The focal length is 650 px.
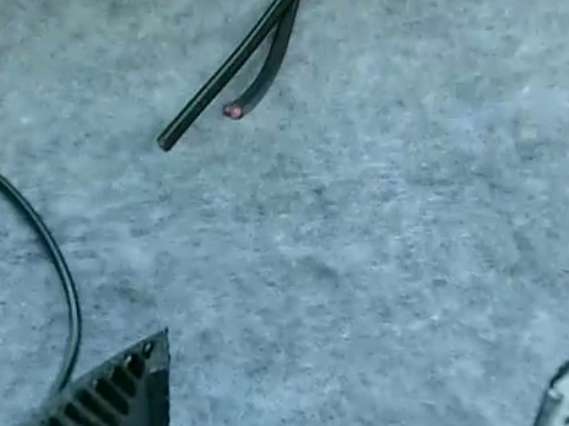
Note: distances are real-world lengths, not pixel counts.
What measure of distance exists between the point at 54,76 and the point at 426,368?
158mm

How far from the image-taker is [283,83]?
0.220 metres

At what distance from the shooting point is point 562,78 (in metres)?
0.212

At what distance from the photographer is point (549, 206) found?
19.5 centimetres

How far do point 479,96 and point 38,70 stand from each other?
14.9 cm

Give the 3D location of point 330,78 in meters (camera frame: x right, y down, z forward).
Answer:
(0.015, -0.043, 0.219)

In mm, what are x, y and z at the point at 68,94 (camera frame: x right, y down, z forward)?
(-75, -41, 225)

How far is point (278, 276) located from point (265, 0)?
0.102m

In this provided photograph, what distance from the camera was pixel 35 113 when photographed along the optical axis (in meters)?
0.223

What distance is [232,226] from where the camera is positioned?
20.0cm

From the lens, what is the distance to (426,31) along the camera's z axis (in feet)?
0.735

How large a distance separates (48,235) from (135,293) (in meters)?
0.035

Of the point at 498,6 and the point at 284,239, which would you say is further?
the point at 498,6

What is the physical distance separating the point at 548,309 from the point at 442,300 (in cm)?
2.7

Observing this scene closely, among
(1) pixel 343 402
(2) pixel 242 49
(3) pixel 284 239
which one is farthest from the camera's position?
(2) pixel 242 49

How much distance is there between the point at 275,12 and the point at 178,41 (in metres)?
0.035

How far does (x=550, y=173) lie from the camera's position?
0.199m

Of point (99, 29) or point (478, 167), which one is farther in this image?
point (99, 29)

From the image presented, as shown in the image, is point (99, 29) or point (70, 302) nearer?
point (70, 302)

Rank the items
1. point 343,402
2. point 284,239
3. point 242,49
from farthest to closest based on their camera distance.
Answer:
point 242,49 → point 284,239 → point 343,402

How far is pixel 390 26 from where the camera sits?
0.226 metres

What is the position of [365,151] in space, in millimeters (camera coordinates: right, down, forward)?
(25, -19, 207)

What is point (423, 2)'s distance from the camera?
0.229 metres
